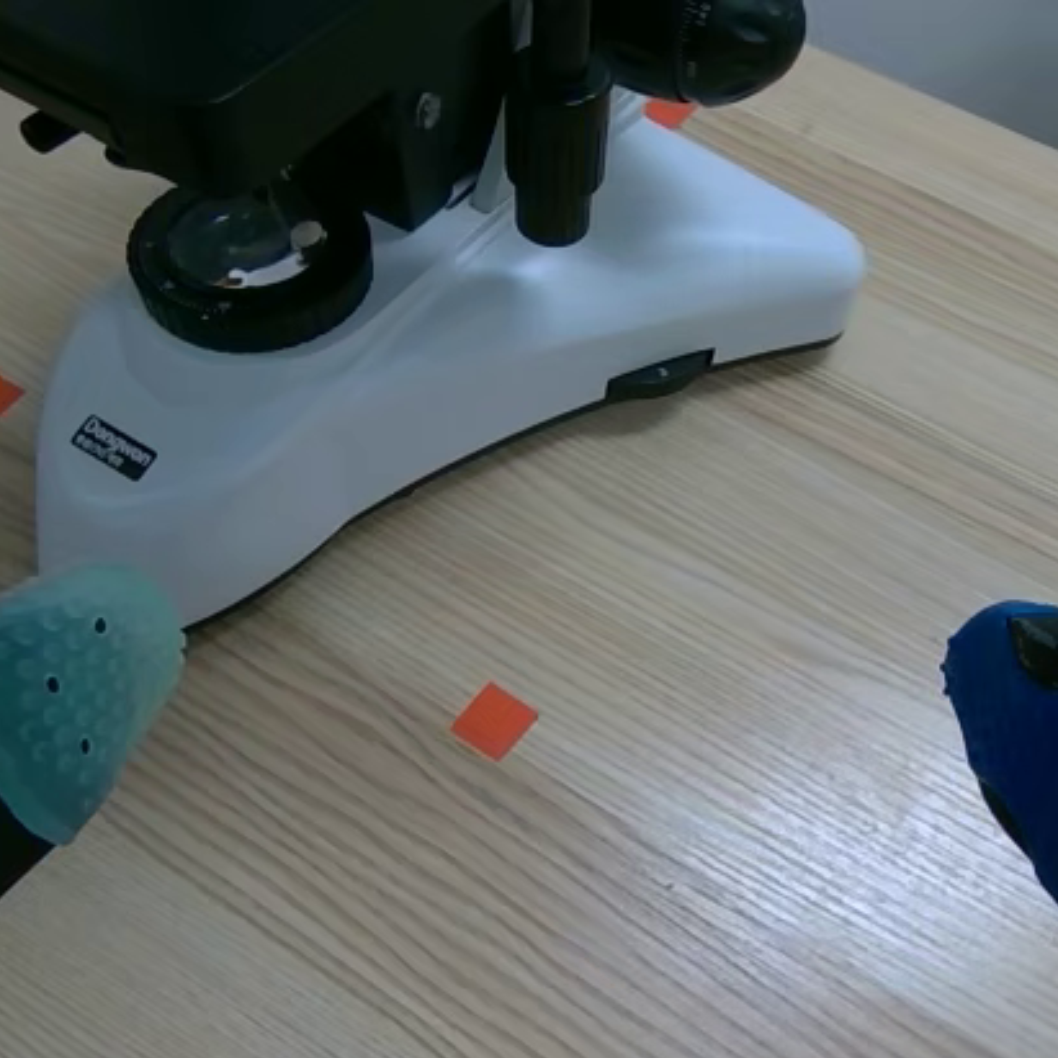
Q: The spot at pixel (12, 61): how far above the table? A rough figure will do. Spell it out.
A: One hundred seventy-seven millimetres.
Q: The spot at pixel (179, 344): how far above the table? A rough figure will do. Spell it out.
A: Sixty-nine millimetres.
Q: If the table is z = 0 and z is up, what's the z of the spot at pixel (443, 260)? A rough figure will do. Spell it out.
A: Sixty-nine millimetres.
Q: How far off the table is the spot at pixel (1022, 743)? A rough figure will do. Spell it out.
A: One hundred ninety-four millimetres.
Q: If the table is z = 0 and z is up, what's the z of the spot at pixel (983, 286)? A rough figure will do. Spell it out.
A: Zero millimetres.
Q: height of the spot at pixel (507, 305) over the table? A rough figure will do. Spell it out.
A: Fifty-nine millimetres.
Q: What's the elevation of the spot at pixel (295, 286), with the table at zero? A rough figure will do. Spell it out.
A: Eighty-two millimetres.
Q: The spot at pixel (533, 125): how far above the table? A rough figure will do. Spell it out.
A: One hundred sixteen millimetres.
